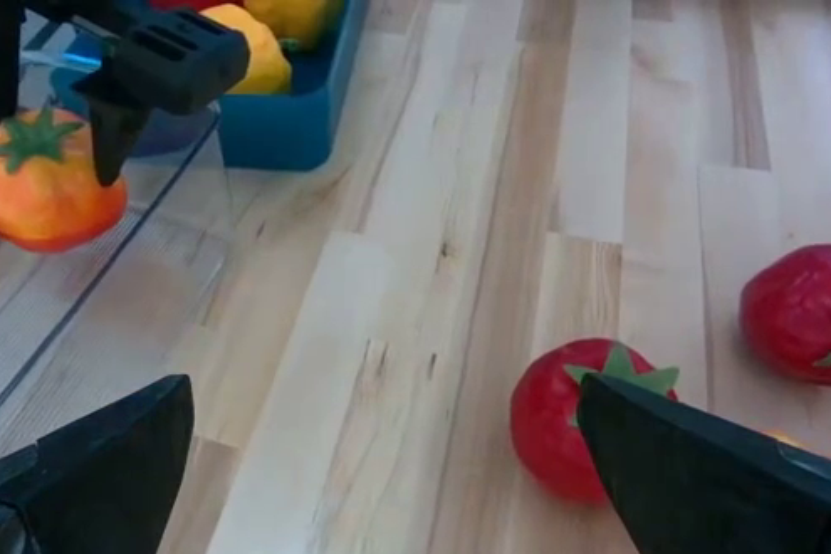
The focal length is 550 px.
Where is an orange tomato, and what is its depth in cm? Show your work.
Position in the image: (49, 209)
Edge pixels: (2, 122), (82, 243)
Size in the image = sqrt((82 - 2)**2 + (243 - 122)**2) = 145 px
Actual size ~ 7.1 cm
Depth = focal length * actual size / size in the image = 550 * 7.1 / 145 = 26.9 cm
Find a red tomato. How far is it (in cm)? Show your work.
Position in the image: (806, 294)
Edge pixels: (804, 247), (804, 380)
Size in the image = 380 - 247 = 133 px
Actual size ~ 6.0 cm
Depth = focal length * actual size / size in the image = 550 * 6.0 / 133 = 24.8 cm
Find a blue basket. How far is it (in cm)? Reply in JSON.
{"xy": [276, 126], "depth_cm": 34.1}
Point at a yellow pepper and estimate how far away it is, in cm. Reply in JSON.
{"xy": [269, 73], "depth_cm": 35.8}
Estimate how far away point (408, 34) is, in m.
0.449
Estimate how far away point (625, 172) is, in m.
0.353
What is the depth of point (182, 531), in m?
0.259
